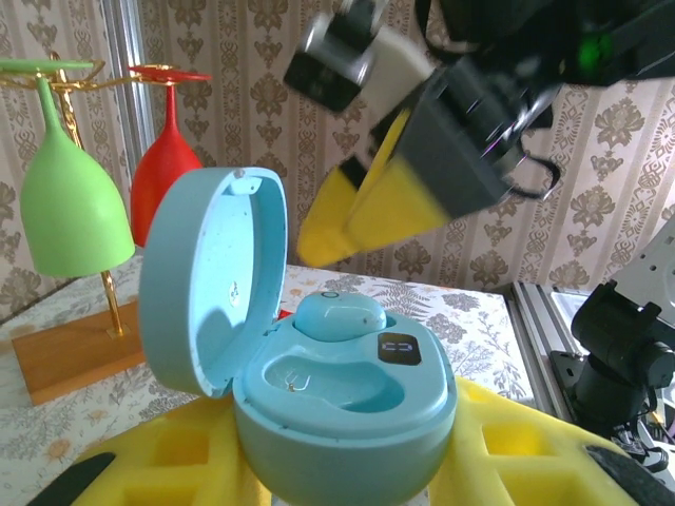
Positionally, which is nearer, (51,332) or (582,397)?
(582,397)

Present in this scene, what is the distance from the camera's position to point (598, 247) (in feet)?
2.302

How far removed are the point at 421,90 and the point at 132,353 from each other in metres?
0.471

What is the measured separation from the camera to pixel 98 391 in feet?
1.505

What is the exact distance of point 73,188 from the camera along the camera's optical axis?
33.3 centimetres

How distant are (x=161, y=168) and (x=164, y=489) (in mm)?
382

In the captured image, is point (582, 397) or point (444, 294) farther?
point (444, 294)

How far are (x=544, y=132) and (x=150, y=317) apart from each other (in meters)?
0.707

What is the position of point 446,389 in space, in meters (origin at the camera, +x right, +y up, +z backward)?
(0.021, -0.027, -0.082)

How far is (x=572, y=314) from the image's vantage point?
2.166 feet

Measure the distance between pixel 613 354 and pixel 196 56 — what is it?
74.6cm

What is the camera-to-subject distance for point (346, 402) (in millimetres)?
81

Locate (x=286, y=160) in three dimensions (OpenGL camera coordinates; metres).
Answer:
(-0.100, 0.169, -0.750)

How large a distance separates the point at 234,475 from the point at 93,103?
30.76 inches

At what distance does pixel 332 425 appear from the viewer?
6.9 centimetres

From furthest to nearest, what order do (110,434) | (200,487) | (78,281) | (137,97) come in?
1. (137,97)
2. (78,281)
3. (110,434)
4. (200,487)

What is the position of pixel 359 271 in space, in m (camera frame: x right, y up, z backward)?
(0.035, -0.035, -0.809)

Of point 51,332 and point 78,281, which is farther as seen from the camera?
point 78,281

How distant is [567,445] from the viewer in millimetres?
71

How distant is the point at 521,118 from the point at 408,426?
0.211 meters

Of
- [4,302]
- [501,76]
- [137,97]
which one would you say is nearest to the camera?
[501,76]

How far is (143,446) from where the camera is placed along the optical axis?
0.236ft

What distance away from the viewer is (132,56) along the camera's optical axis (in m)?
0.703
